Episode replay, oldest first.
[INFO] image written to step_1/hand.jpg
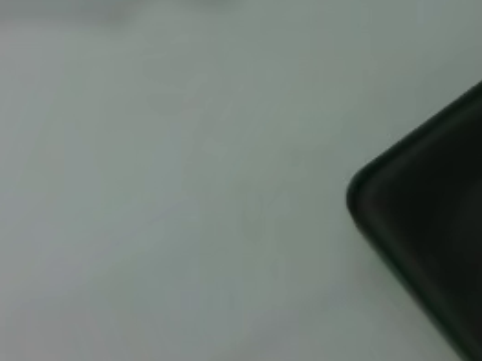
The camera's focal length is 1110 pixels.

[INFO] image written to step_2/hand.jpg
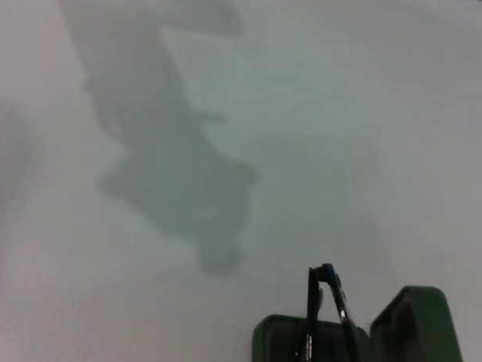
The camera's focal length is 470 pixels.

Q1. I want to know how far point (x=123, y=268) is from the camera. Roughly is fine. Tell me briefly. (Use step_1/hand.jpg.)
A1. Its depth is about 9 in.

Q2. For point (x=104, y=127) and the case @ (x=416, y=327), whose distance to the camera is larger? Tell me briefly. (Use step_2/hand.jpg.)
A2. Point (x=104, y=127) is more distant.

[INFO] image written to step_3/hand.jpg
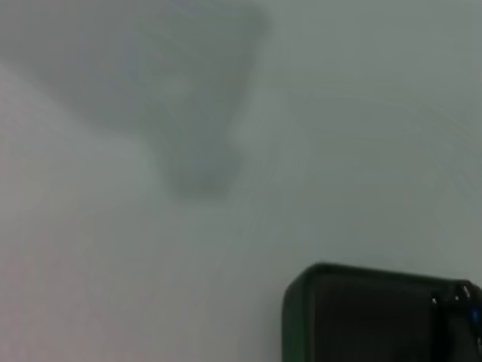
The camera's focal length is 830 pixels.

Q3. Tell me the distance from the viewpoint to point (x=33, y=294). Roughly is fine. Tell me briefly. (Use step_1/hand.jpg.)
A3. Its depth is about 9 in.

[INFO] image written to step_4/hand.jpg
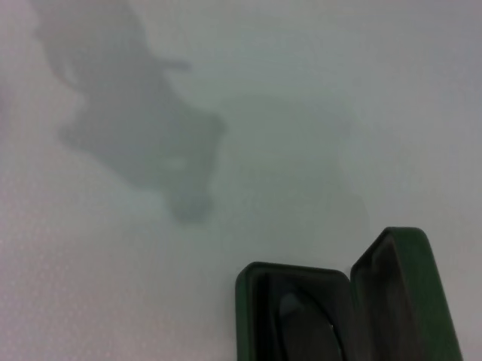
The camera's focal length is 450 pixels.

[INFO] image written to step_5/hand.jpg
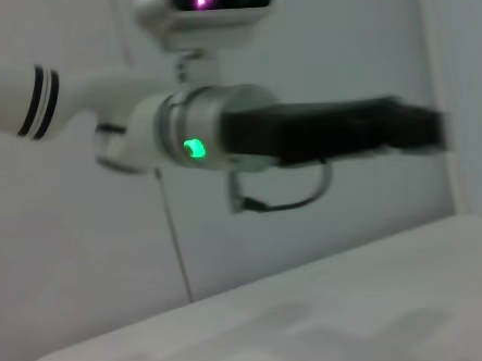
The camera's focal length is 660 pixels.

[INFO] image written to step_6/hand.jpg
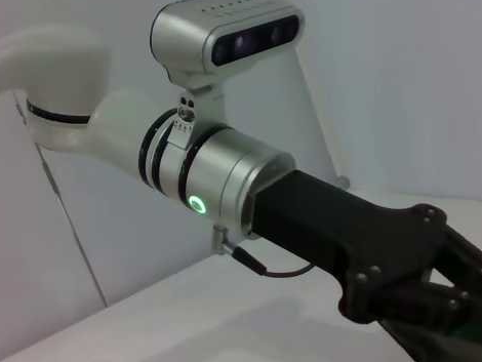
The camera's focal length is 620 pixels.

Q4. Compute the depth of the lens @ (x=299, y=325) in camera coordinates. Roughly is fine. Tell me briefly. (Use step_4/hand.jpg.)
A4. About 8 in.

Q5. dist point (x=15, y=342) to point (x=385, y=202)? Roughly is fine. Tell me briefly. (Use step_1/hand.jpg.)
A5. Looks like 3 in.

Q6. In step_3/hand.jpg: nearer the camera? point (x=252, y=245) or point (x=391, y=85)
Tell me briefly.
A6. Point (x=252, y=245) is nearer.

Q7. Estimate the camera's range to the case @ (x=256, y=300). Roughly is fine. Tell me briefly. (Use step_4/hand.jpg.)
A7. That's 8 in.

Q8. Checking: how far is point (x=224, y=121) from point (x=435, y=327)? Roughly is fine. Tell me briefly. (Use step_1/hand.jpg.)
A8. ~3 in

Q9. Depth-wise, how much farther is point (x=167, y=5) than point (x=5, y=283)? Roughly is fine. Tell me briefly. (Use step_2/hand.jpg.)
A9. About 5 in.

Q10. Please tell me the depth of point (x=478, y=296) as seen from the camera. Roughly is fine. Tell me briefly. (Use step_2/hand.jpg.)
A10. Its depth is about 11 in.

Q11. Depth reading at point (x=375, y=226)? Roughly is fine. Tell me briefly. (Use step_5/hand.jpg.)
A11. Roughly 36 in from the viewpoint.

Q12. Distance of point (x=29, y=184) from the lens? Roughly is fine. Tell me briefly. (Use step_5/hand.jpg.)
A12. Somewhere near 30 in.

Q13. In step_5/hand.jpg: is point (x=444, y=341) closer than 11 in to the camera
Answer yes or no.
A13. no

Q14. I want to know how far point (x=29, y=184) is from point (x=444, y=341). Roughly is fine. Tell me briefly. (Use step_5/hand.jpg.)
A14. Close to 19 in.

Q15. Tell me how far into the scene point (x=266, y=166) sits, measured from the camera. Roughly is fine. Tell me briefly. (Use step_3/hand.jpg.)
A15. Roughly 9 in.

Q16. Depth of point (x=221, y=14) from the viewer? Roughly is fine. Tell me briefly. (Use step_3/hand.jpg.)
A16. Close to 9 in.

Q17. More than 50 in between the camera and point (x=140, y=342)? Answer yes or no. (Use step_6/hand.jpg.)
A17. no

